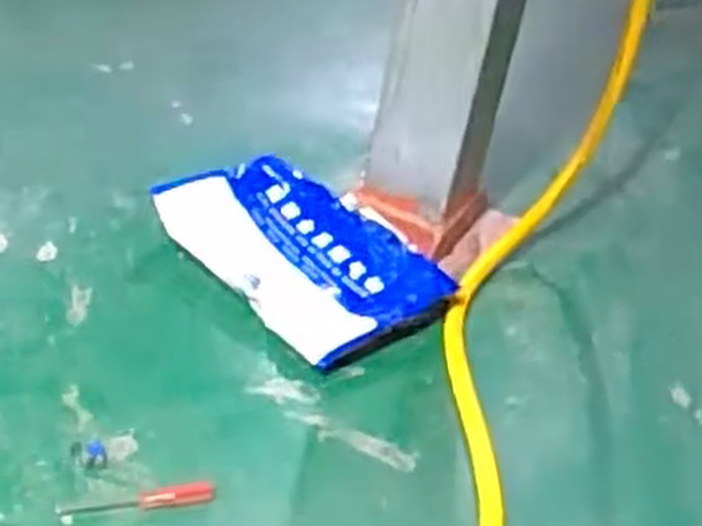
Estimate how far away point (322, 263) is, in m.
1.078
